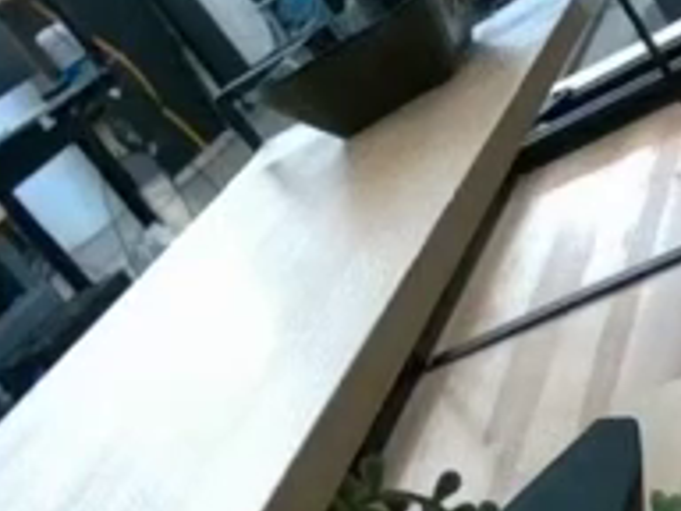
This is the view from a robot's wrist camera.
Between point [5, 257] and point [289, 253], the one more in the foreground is point [289, 253].
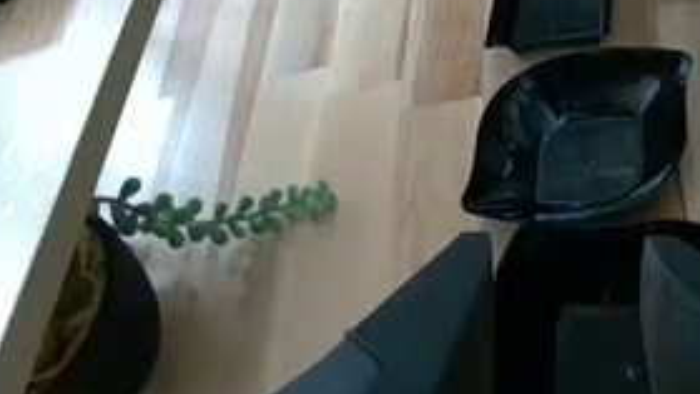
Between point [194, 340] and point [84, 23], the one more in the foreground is point [84, 23].
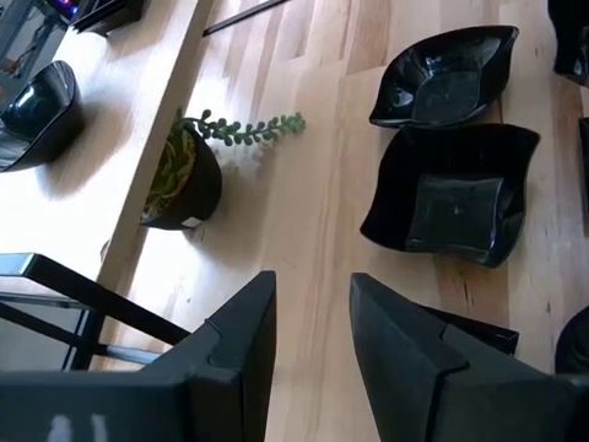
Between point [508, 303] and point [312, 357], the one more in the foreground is point [508, 303].
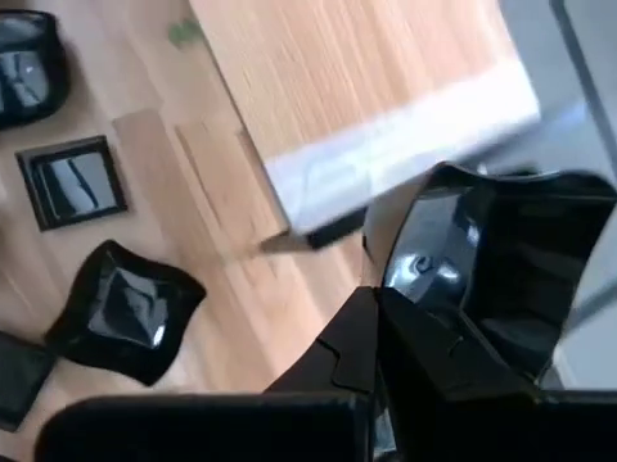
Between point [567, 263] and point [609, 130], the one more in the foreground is point [567, 263].
